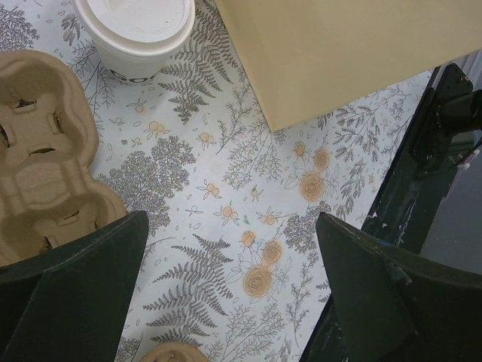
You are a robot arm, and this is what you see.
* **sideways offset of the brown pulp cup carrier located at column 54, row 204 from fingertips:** left: 0.148 m
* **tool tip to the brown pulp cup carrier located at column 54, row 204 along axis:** 0.059 m
